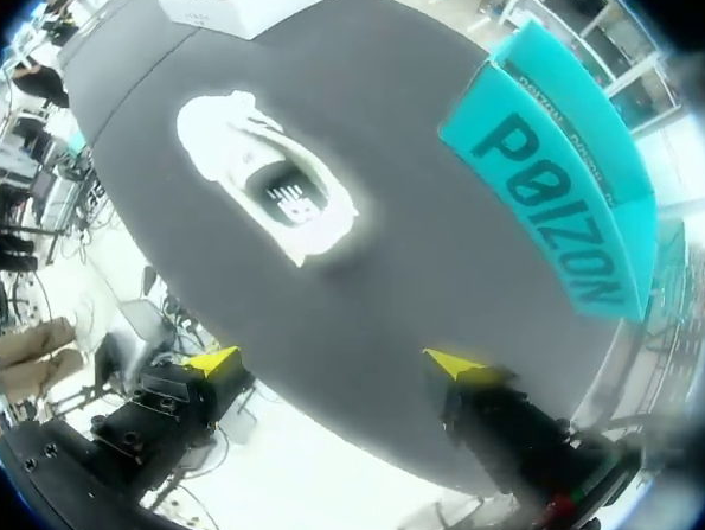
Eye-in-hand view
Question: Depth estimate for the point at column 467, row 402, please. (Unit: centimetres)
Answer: 7 centimetres.

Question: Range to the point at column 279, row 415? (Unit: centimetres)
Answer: 98 centimetres.

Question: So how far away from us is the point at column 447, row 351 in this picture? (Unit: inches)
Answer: 12 inches.

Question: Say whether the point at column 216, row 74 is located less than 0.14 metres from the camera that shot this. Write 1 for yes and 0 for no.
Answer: 0

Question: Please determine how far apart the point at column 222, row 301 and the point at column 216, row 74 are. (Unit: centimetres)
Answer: 38 centimetres.

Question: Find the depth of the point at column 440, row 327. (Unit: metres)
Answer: 0.30 metres.

